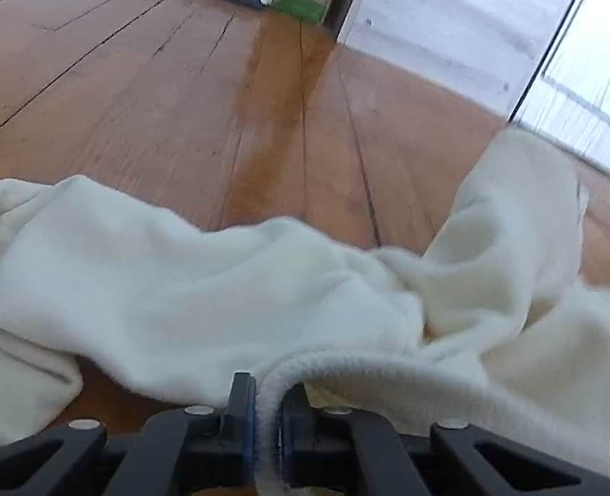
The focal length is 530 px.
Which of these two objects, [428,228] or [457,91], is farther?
[457,91]

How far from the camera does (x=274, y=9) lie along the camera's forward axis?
1040 millimetres

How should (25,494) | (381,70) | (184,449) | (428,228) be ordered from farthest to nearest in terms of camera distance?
(381,70)
(428,228)
(184,449)
(25,494)

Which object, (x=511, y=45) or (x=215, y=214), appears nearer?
(x=215, y=214)

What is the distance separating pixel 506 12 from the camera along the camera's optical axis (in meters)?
0.961

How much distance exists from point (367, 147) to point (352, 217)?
173 mm

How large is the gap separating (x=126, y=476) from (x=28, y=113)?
0.385 m

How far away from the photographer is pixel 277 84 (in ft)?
2.079

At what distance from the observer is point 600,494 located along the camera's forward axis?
62mm

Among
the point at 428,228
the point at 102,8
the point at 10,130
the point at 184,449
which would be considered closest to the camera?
the point at 184,449

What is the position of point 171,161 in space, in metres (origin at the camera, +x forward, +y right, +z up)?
(0.392, -0.102, 0.068)

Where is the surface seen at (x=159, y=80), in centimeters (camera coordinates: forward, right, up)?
(51.1, -14.8, 17.6)

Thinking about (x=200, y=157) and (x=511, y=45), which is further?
(x=511, y=45)

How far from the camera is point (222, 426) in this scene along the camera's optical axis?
0.321 feet

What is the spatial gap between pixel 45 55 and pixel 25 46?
1.27 inches

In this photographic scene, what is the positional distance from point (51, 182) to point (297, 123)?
30.1cm

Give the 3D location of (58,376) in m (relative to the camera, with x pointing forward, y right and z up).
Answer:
(0.194, -0.101, -0.052)

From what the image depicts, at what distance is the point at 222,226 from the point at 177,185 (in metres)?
0.051

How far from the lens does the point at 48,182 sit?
12.30 inches

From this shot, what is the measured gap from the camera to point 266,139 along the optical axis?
19.24 inches

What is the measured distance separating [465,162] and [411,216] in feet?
0.855

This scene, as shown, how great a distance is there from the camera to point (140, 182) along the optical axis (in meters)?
0.353

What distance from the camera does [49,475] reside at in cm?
6.6
